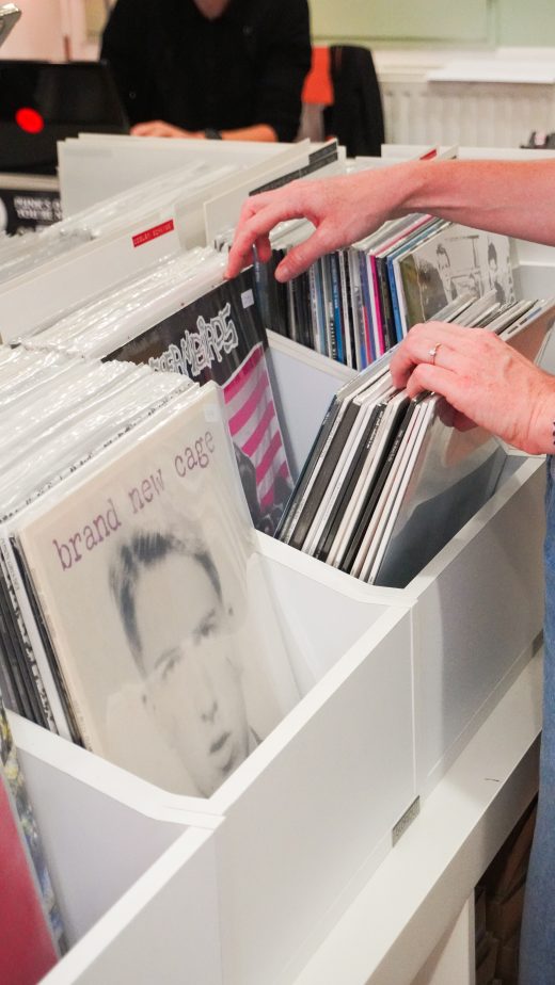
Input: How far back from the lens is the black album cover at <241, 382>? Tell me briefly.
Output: The black album cover at <241, 382> sits about 2.02 metres away.
